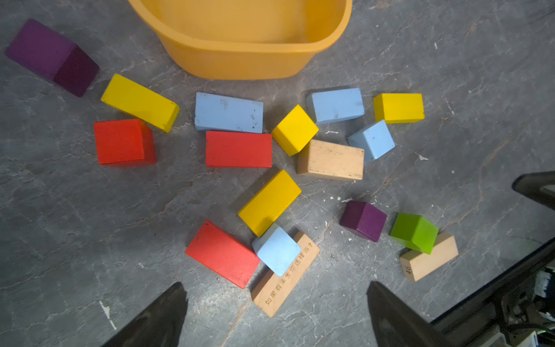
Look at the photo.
Query: If the image is turned a quarter turn counterclockwise, does the light-blue block at 226,113 end up higher or lower than the blue block at 373,139?
Options: lower | higher
Result: lower
Query: Trimming the picture from its right side, which would disappear sooner: the blue block at 373,139 or the light-blue block at 226,113?
Options: the light-blue block | the blue block
Result: the blue block
